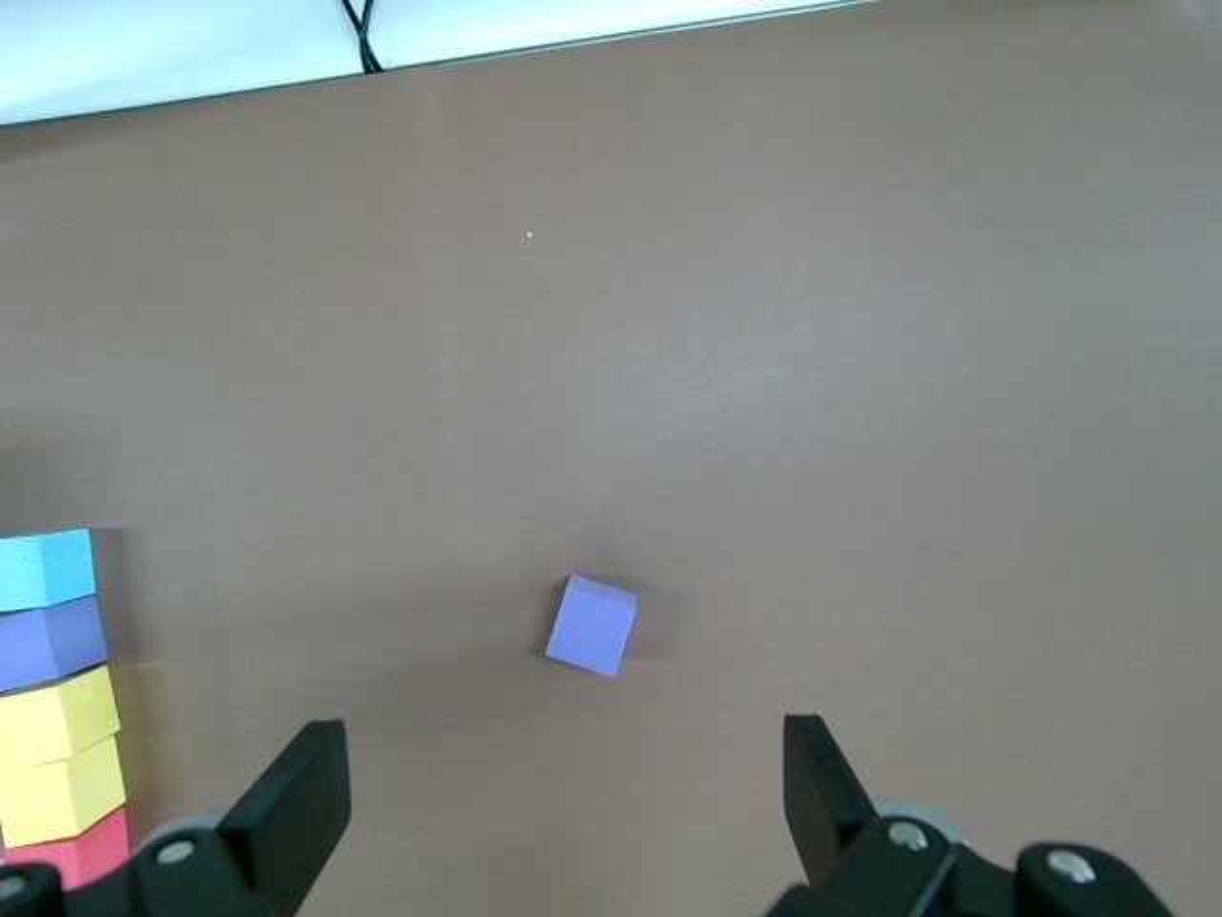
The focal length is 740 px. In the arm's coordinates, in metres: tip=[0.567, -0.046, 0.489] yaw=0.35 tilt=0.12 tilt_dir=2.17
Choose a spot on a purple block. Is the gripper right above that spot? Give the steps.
Purple block: pixel (596, 616)
Spot straight below the gripper: (616, 531)
Error right in the image ≈ -0.017 m
Error up in the image ≈ -0.063 m
Image right, in the arm's axes = (cos(yaw), sin(yaw)) = (cos(0.35), sin(0.35)) = (0.939, 0.343)
Image up, in the arm's axes = (-sin(yaw), cos(yaw)) = (-0.343, 0.939)
Move = error right × image right + error up × image up = -0.017 × (0.939, 0.343) + (-0.063) × (-0.343, 0.939) = (0.006, -0.065) m
New position = tip + move = (0.567, -0.046) + (0.006, -0.065) = (0.573, -0.111) m
Distance to move = √(0.006² + (-0.065)²) = 0.065 m
Lined up (within 0.02 m)? 0.065 ≥ 0.02, so no
